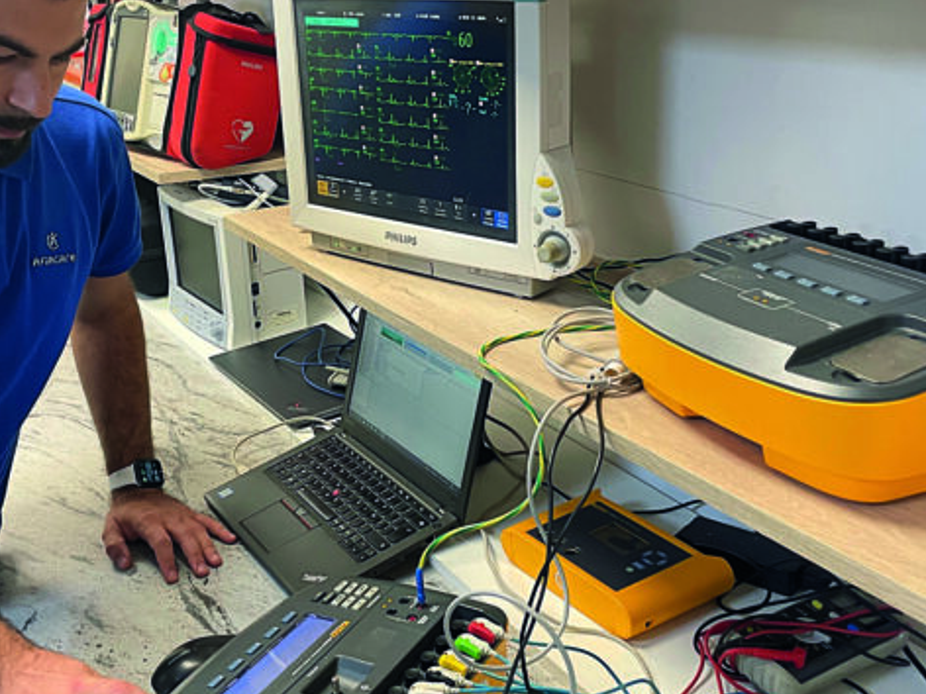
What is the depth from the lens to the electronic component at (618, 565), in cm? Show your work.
Edge pixels: (500, 535), (734, 582)
True size across the line of sight ≈ 26.2 cm
Apparent size = √((734 - 500)² + (582 - 535)²) = 239 px
Focal length ≈ 1130 px
Distance from the camera = focal length · true size / apparent size = 1130 · 26.2 / 239 = 123.9 cm
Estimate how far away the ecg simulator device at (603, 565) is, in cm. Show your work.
Edge pixels: (501, 534), (734, 584)
True size across the line of sight ≈ 26.2 cm
Apparent size = √((734 - 501)² + (584 - 534)²) = 238 px
Distance from the camera = focal length · true size / apparent size = 1130 · 26.2 / 238 = 124.4 cm
